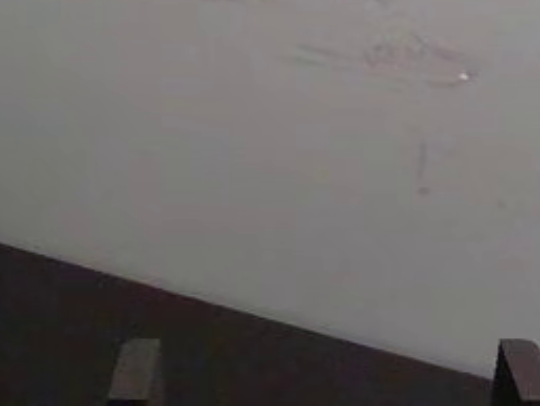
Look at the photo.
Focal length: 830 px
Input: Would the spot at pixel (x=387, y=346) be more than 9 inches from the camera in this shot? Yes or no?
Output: yes
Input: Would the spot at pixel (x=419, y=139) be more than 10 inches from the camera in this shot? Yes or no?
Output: yes
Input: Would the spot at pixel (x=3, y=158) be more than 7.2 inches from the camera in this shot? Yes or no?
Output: yes
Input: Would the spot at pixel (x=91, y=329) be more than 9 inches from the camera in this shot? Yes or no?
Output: yes
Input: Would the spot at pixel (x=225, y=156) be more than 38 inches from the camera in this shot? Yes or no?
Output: no
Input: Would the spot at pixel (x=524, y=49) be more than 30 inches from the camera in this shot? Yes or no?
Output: no
